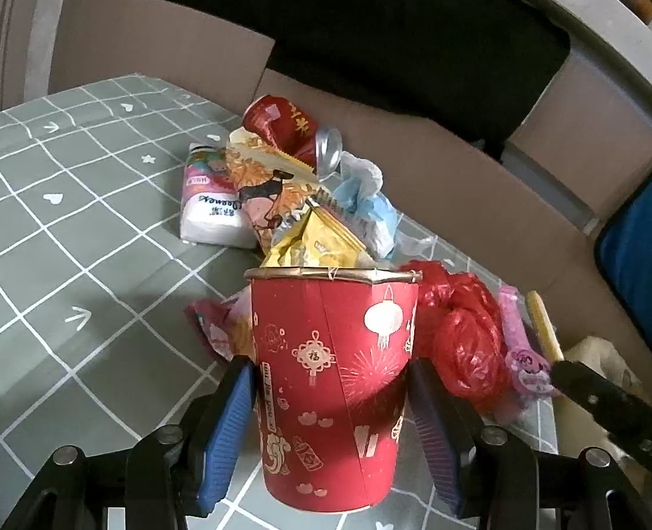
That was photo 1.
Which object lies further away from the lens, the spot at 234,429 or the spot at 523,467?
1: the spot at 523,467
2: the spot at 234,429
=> 2
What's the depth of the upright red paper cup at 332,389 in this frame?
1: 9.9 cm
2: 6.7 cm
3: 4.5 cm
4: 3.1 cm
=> 1
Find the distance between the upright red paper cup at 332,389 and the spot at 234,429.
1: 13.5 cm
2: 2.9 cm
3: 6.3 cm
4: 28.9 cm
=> 2
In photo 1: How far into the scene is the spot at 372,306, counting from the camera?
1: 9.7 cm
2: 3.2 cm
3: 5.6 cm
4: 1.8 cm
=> 1
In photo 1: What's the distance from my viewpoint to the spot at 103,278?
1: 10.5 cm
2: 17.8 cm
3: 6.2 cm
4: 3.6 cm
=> 2
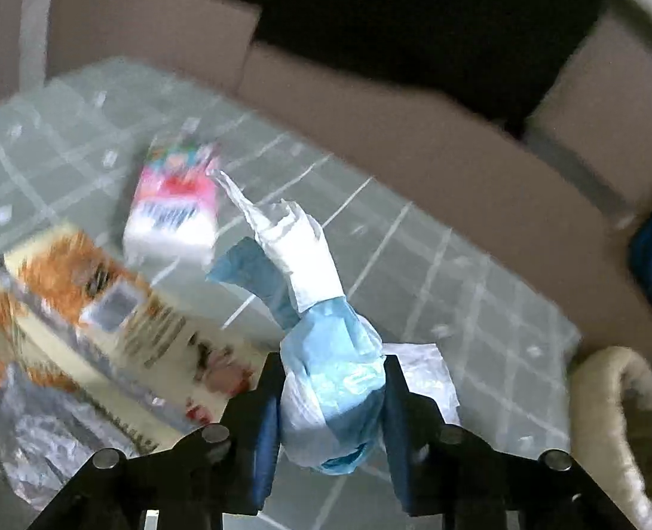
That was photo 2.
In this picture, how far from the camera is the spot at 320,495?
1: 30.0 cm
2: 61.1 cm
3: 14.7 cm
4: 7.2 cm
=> 3
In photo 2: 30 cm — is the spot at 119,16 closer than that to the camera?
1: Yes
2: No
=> 2
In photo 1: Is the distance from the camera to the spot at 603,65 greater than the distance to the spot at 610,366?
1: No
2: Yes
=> 1
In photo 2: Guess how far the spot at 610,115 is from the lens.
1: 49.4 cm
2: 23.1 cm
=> 2
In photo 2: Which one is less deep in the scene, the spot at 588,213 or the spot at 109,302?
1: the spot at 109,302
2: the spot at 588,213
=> 1
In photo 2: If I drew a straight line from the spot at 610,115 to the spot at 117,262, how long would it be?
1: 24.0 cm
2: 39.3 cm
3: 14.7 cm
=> 2
